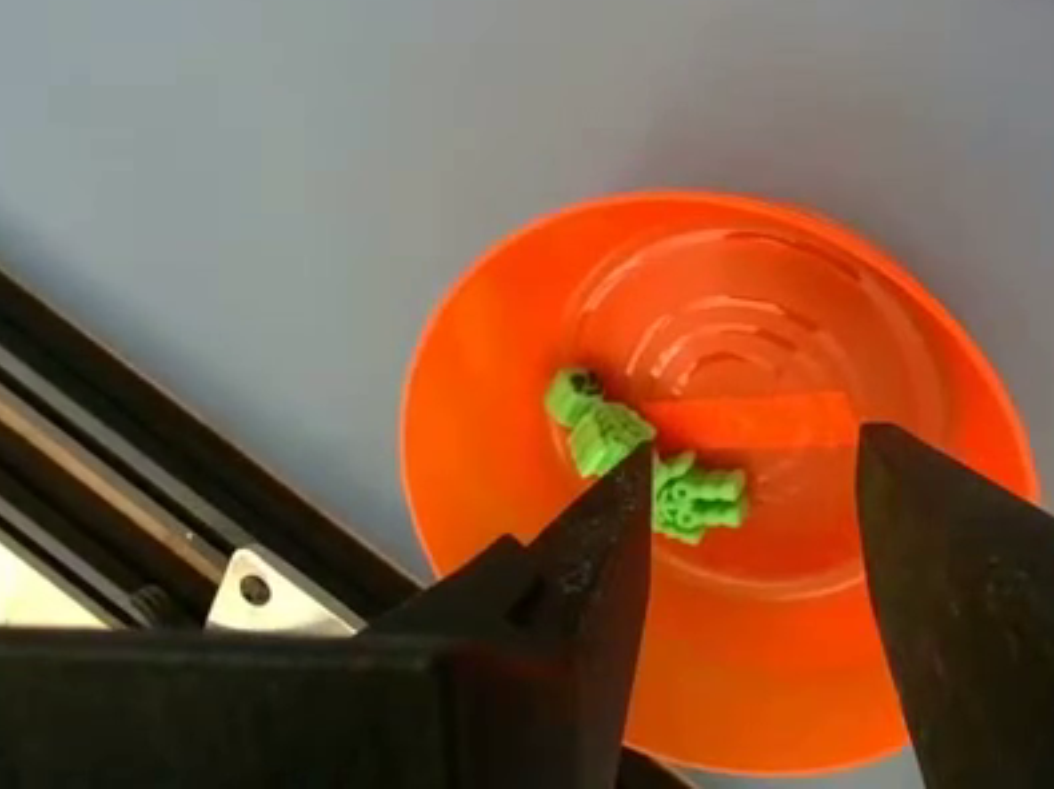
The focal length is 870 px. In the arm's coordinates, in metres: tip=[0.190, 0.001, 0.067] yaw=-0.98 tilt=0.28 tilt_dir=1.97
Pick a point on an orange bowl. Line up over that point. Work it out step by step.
Orange bowl: at (748, 323)
Where the gripper would land: (804, 305)
Offset right in the image ≈ -0.012 m
Offset up in the image ≈ -0.005 m
Image right, in the arm's axes = (cos(yaw), sin(yaw)) = (cos(-0.98), sin(-0.98)) = (0.557, -0.830)
Image up, in the arm's axes = (-sin(yaw), cos(yaw)) = (0.830, 0.557)
Move = offset right * image right + offset up * image up = -0.012 * (0.557, -0.830) + (-0.005) * (0.830, 0.557) = (-0.011, 0.007) m
Goal = tip + move = (0.190, 0.001) + (-0.011, 0.007) = (0.179, 0.008) m
Distance to move = sqrt((-0.011)^2 + 0.007^2) = 0.013 m
Lined up to begin with (within 0.02 m)? 0.013 < 0.02, so yes
